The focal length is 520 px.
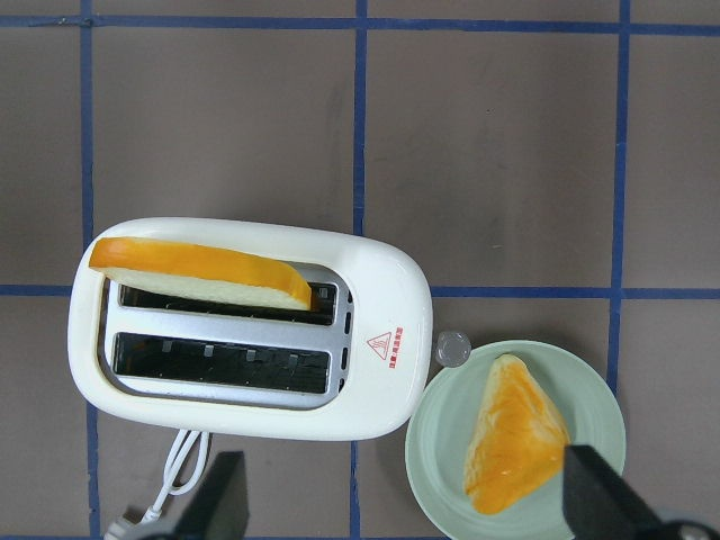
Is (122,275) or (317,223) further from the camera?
(317,223)

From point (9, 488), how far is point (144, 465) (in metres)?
0.129

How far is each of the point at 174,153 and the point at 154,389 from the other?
23.6 cm

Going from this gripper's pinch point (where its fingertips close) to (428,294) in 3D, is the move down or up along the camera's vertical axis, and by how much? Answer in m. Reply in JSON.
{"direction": "up", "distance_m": 0.044}

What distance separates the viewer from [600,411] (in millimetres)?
470

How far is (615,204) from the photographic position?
475 millimetres

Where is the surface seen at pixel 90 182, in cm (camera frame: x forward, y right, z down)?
(46.8, -24.3, -8.0)

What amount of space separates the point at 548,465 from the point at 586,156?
273 millimetres

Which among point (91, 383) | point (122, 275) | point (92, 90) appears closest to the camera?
point (122, 275)

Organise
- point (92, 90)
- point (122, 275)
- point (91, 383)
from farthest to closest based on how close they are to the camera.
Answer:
point (92, 90) → point (91, 383) → point (122, 275)

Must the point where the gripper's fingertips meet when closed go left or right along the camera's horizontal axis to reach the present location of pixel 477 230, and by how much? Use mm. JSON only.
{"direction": "right", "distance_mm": 93}

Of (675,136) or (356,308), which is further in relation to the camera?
(675,136)

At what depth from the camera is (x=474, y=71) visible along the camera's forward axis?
0.466 meters

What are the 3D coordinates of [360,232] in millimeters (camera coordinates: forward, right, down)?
(474, -1, -36)

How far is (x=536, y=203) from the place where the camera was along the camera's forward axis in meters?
0.474

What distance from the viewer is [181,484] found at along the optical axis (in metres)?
0.481

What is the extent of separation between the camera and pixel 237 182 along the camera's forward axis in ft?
1.539

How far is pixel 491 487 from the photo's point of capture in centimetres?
44.6

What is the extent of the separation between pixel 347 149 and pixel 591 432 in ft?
1.120

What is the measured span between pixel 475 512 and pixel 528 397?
0.127 m

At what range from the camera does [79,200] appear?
1.537 feet

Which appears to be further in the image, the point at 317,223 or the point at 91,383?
the point at 317,223

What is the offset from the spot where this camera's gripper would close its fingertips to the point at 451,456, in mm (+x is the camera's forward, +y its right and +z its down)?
(325, 71, 114)

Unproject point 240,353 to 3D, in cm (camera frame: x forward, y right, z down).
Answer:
(34.2, -7.9, 5.4)

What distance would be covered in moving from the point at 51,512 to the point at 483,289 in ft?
1.486

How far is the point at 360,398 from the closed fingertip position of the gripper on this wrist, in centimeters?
15.4

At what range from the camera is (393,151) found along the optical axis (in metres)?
0.469
